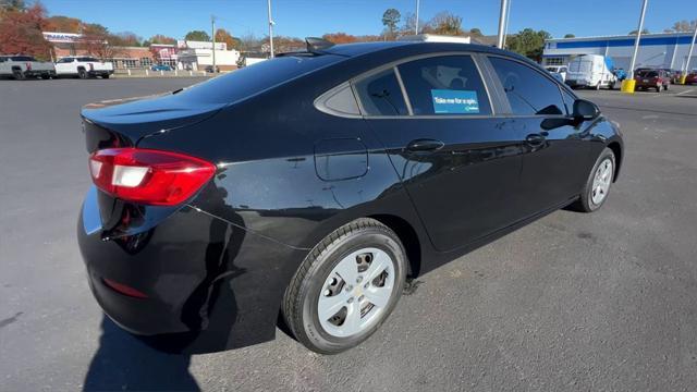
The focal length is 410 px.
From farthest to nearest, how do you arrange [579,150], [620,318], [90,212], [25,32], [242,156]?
[25,32], [579,150], [620,318], [90,212], [242,156]

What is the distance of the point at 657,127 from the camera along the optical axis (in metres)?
10.8

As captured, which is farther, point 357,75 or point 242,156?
point 357,75

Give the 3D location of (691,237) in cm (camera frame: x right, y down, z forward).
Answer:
(312, 38, 374)

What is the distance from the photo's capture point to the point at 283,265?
1842mm

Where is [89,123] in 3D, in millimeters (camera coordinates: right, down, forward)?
(-1248, -349, 1980)

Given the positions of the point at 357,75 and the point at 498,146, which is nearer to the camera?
the point at 357,75

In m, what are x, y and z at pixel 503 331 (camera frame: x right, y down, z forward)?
(0.92, 0.81, 2.44)

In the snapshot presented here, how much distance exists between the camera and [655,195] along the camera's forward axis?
16.5 ft

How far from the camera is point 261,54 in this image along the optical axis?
6938 cm

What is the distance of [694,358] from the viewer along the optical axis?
86.3 inches

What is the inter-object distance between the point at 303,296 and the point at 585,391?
1.44 meters

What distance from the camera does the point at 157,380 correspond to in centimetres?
206

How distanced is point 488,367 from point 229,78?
2245 mm

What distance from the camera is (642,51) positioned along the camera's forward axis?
60.8 meters

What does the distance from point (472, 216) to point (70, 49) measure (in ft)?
281

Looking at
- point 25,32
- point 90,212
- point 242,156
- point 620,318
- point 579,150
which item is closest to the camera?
point 242,156

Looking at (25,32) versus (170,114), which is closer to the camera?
(170,114)

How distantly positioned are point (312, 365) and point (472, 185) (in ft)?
4.70

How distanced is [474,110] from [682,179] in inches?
194

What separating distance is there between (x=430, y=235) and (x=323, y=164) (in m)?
0.90

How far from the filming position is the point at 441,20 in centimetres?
4569

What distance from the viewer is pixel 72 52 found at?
228 ft
